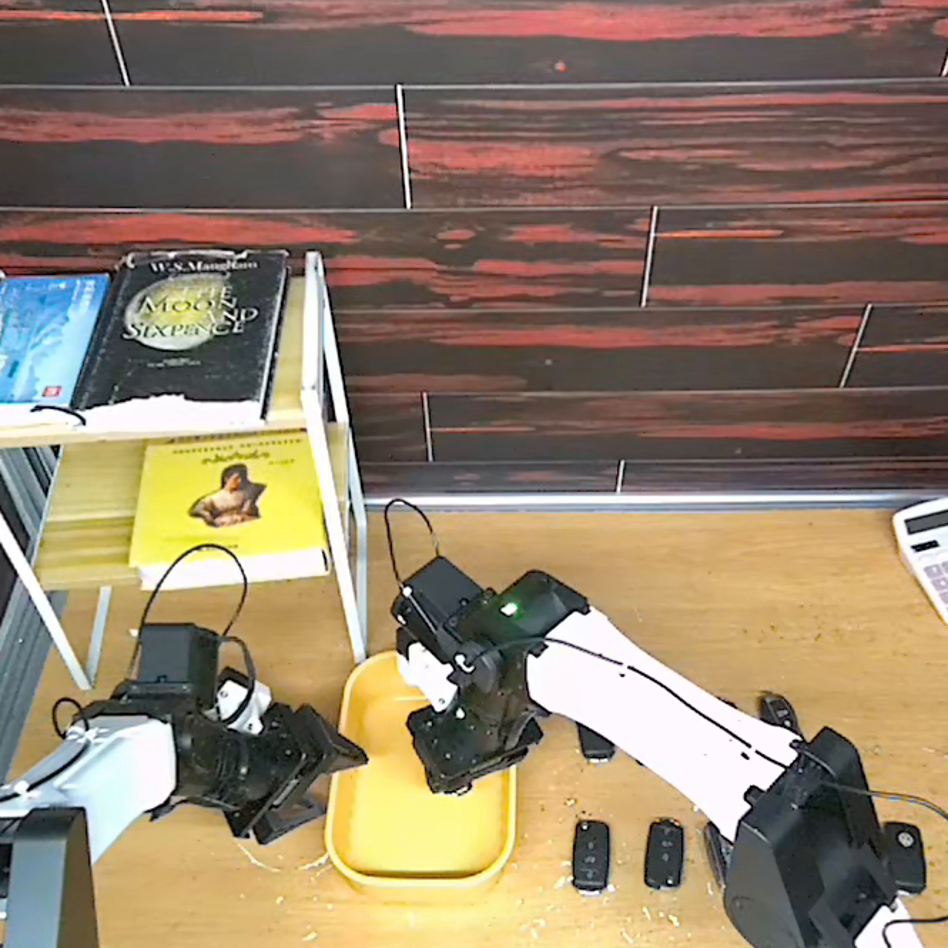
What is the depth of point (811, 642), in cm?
111.1
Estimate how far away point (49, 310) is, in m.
0.899
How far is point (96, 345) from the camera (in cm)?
86.3
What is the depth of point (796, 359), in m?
1.093
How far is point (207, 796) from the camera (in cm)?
80.7
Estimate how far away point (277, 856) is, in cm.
95.5
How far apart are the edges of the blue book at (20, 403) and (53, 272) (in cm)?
15.4
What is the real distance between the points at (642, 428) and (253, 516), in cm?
46.4
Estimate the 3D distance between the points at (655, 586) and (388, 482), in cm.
34.4
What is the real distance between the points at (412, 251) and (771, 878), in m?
0.673
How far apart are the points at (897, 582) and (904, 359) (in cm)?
24.2
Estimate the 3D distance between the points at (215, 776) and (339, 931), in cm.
21.0
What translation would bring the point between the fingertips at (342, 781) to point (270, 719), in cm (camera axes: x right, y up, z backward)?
-5.0, 6.3, 7.0
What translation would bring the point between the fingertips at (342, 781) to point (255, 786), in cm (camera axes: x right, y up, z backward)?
-5.3, 1.4, 10.9
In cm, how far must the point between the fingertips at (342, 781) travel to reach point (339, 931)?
12.9
